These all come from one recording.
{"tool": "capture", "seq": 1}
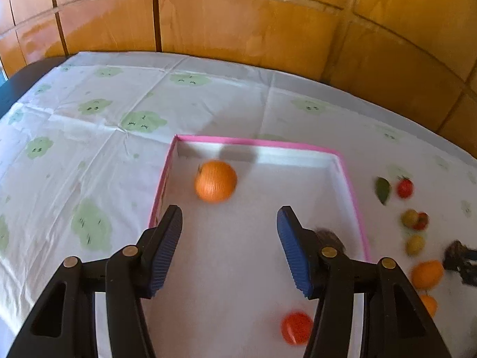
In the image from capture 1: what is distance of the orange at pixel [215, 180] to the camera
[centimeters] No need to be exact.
approximately 18cm

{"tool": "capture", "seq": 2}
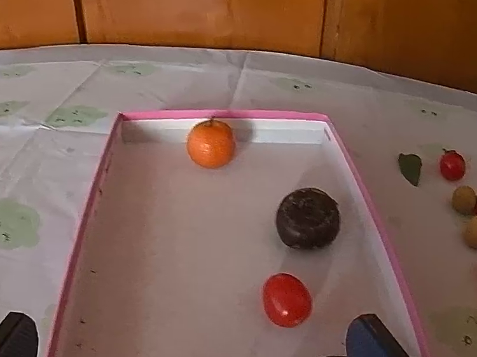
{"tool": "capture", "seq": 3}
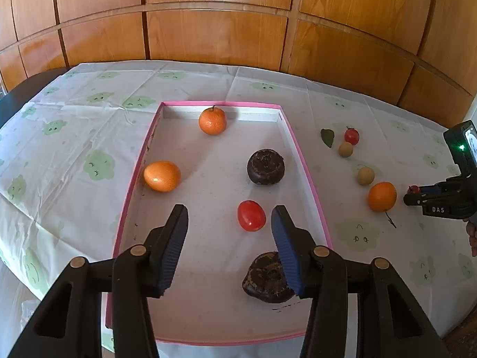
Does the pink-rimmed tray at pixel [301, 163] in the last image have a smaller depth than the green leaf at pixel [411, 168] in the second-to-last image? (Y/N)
Y

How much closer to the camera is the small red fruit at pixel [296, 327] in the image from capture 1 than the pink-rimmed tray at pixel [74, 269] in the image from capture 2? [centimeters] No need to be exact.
11cm

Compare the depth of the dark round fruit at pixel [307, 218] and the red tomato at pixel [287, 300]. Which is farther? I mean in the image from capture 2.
the dark round fruit

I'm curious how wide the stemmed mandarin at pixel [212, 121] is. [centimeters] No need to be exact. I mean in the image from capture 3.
approximately 4cm

